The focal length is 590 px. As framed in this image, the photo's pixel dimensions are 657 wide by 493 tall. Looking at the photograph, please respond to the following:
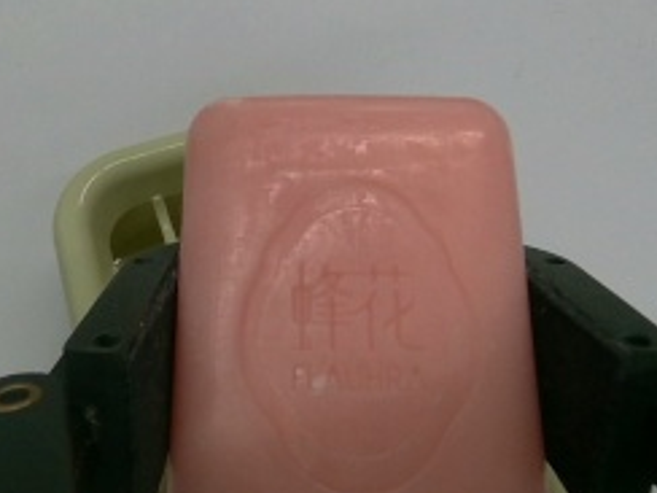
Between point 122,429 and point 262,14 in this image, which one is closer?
point 122,429

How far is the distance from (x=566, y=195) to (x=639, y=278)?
0.104 feet

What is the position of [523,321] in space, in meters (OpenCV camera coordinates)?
(0.027, 0.011, 0.083)

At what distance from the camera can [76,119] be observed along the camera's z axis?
18.4 centimetres

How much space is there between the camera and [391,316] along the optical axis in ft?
0.254

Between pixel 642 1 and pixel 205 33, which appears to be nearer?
pixel 205 33

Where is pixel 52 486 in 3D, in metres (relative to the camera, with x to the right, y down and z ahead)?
(-0.025, 0.022, 0.050)

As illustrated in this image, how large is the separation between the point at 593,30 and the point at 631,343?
182 millimetres

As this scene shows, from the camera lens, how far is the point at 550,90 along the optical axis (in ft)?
0.673

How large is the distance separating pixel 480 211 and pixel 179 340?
1.81 inches

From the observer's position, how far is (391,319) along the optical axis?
0.254 ft

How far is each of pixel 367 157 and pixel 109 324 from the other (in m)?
0.042

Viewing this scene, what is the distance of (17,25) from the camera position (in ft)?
0.660

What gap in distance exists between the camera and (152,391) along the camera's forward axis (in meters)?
0.073

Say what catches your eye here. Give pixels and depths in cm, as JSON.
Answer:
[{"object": "pale yellow-green soap dish", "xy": [92, 206], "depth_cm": 13.5}, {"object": "pink soap bar", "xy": [356, 335], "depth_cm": 7.6}]

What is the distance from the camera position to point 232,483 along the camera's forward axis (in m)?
0.072

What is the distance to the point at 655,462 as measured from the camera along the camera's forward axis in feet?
0.239
